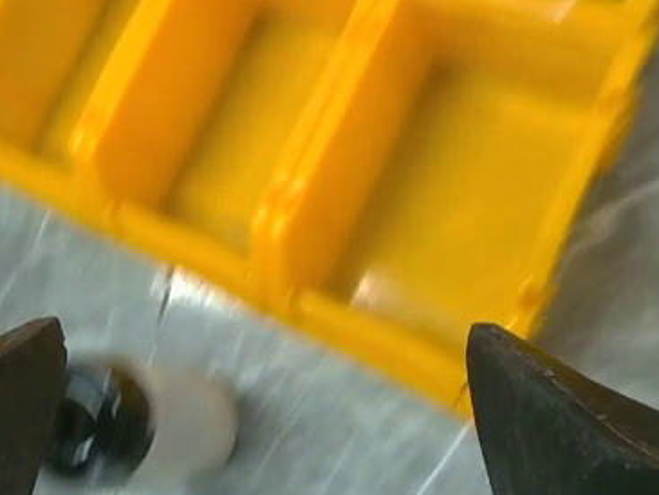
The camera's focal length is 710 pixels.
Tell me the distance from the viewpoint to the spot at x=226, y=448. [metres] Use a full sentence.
The distance between the lens and the spot at x=226, y=448 is 0.379 m.
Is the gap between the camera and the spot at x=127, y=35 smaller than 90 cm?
Yes.
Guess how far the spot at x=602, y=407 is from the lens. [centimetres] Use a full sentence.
The camera sees the spot at x=602, y=407 at a depth of 9.7 cm.
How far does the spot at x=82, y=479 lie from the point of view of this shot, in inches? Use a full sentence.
The spot at x=82, y=479 has a depth from the camera of 11.5 in.
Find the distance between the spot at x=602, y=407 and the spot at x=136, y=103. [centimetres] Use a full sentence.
A straight line from the spot at x=602, y=407 to the spot at x=136, y=103 would be 33.2 cm long.
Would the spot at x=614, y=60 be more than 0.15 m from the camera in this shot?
Yes.
